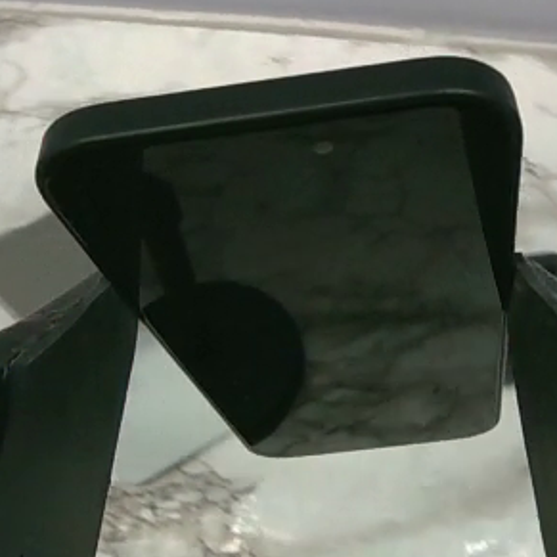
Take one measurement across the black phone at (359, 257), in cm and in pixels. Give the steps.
Physical size: about 7.0 cm
Opposite edges: (116, 288), (513, 239)
Size in the image = sqrt((513 - 116)^2 + (288 - 239)^2) = 400 px
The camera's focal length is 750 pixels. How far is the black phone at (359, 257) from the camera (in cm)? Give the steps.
Distance from the camera = focal length * physical size / size in the image = 750 * 7.0 / 400 = 13.1 cm
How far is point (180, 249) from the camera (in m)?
0.126
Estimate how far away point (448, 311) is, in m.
0.147
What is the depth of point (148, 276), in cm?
13.1
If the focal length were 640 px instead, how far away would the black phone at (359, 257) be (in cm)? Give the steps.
Distance from the camera = focal length * physical size / size in the image = 640 * 7.0 / 400 = 11.2 cm
